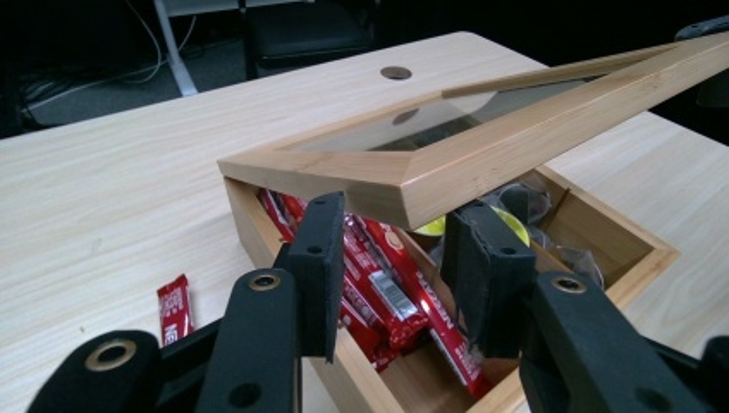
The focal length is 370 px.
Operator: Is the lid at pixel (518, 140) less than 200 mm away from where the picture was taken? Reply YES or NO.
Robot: YES
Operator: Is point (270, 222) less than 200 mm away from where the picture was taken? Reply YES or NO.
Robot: NO
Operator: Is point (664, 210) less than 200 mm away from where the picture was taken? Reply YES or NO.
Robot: NO
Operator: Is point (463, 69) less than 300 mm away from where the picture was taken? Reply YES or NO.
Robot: NO
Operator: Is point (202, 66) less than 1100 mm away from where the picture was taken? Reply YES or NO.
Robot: NO
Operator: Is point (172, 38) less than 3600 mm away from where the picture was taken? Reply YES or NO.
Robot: YES
